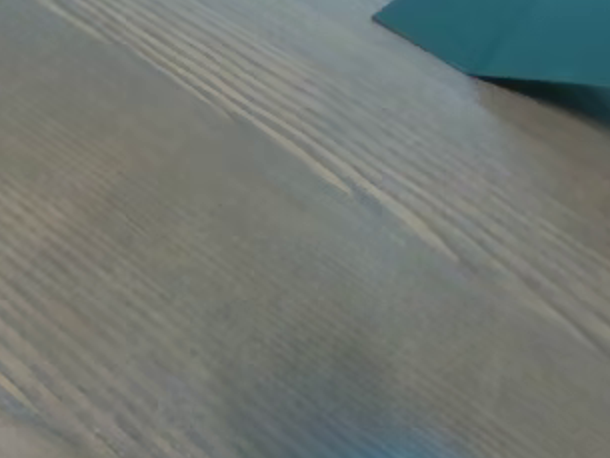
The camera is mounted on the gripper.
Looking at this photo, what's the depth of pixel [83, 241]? 10.2 inches
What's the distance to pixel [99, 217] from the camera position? 10.6 inches
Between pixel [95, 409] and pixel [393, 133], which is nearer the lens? pixel [95, 409]
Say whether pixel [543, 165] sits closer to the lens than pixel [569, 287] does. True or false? false
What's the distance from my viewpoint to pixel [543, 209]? 14.7 inches
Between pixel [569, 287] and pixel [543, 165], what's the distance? 3.8 inches
